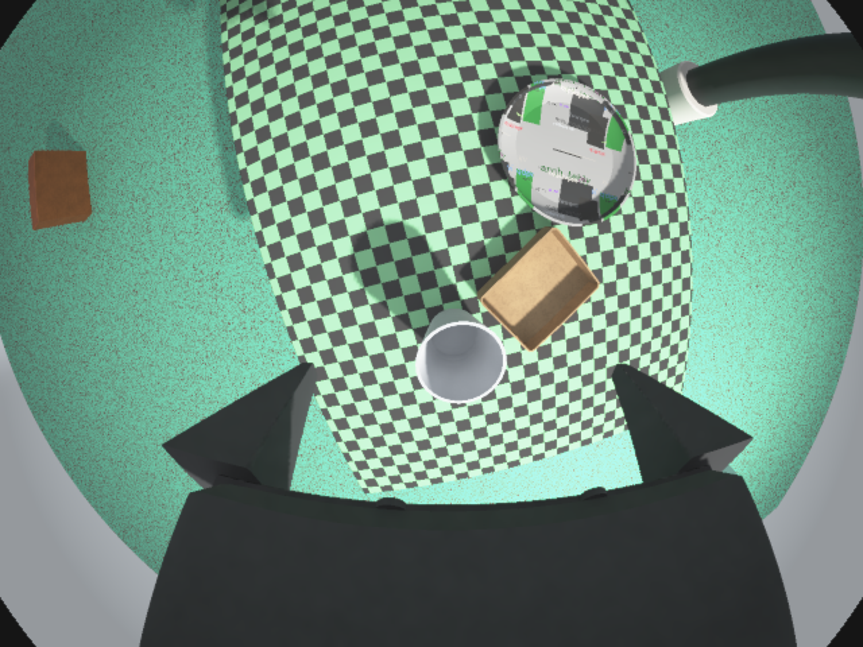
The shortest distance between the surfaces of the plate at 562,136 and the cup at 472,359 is 13cm.
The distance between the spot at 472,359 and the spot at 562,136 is 28cm.
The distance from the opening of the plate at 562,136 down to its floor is 2cm.
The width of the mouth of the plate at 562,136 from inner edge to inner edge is 17cm.
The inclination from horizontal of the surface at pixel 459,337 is 0°.
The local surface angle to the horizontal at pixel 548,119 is 0°.
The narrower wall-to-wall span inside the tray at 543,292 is 9cm.
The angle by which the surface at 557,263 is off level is 0°.
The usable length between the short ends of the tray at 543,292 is 11cm.
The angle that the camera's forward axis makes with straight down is 19°.
